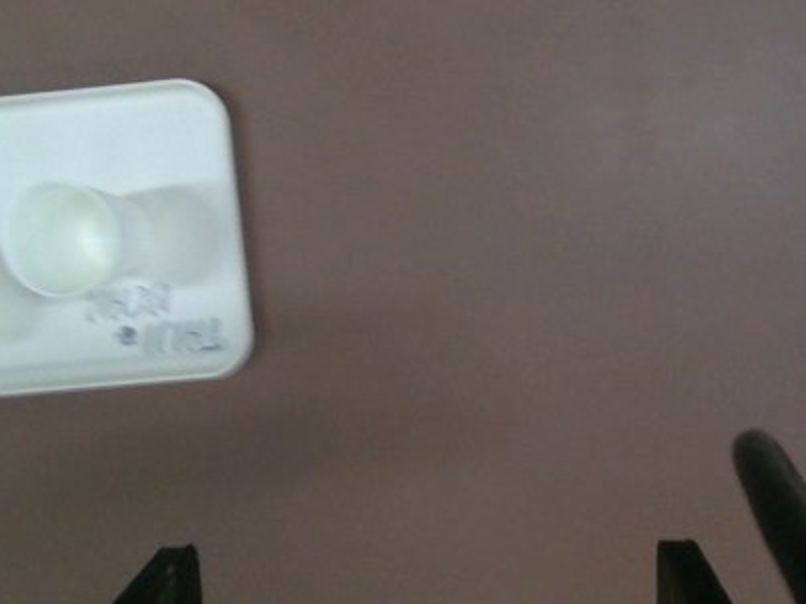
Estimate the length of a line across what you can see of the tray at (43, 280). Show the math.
Real span ≈ 22.6 cm
Endpoints: (25, 94), (54, 390)
Apparent span = sqrt((54 - 25)^2 + (390 - 94)^2) = 297 px
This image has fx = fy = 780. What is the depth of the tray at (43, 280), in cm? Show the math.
Depth = focal length * real span / apparent span = 780 * 22.6 / 297 = 59.4 cm
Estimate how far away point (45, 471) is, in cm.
60.0
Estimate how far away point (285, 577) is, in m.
0.602
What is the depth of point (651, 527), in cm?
59.0
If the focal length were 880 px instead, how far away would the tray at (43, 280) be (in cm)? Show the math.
Depth = focal length * real span / apparent span = 880 * 22.6 / 297 = 67.0 cm
